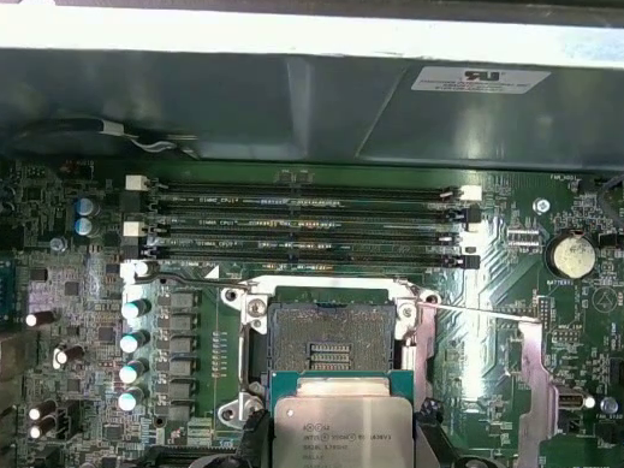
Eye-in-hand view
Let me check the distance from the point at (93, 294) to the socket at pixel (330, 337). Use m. 0.113
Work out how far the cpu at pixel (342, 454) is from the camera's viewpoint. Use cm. 14.4
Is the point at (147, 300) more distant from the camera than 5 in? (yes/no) Yes
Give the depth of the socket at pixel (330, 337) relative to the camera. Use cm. 22.0
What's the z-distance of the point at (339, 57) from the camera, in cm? 7.9
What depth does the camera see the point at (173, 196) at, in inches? 8.8
